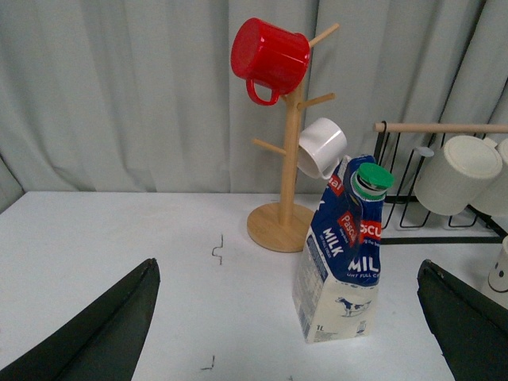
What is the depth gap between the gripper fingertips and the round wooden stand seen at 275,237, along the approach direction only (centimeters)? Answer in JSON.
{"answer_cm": 32.5}
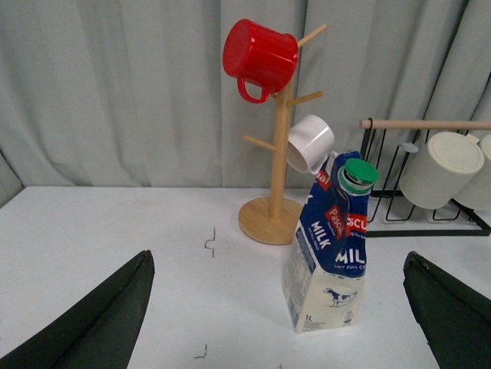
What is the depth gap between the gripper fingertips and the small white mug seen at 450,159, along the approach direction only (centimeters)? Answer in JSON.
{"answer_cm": 30.4}
